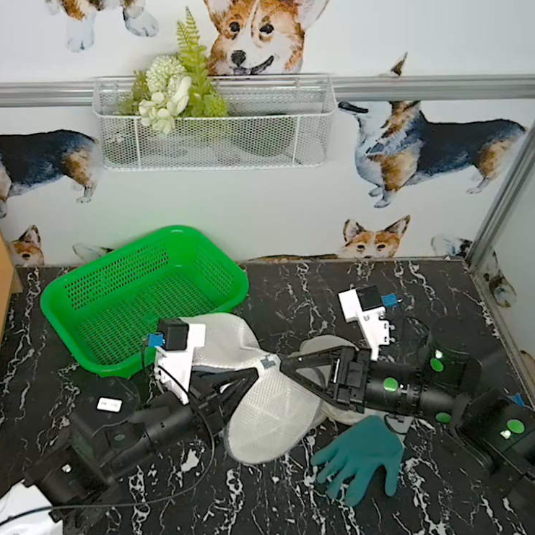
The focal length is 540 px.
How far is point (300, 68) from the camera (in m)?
0.944
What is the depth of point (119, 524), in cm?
87.2
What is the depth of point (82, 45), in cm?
90.1
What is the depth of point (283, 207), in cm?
118.1
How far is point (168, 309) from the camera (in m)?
1.152
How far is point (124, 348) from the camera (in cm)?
108.6
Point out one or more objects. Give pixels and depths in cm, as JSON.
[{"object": "green plastic basket", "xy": [105, 308], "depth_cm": 115.3}, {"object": "green rubber glove", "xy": [370, 443], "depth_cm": 94.5}, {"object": "white flower fern bouquet", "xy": [168, 91], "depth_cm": 80.9}]
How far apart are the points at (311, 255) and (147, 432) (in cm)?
81.3
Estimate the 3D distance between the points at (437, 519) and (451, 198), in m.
0.658
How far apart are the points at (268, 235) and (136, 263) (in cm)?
30.8
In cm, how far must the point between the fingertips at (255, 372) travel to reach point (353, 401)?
13.1
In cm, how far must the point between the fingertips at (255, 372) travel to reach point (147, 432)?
15.5
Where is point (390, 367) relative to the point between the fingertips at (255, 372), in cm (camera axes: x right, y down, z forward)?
14.4, -1.4, -6.2
